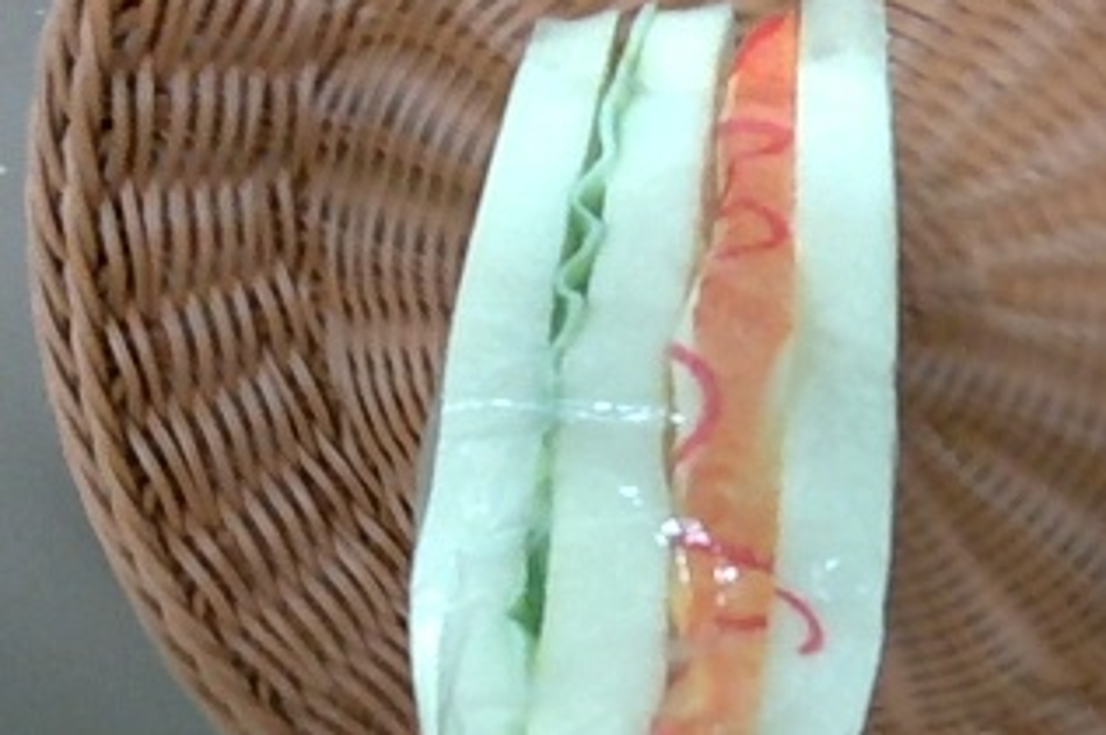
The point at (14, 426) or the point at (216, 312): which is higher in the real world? The point at (216, 312).
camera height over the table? 29.6 cm.
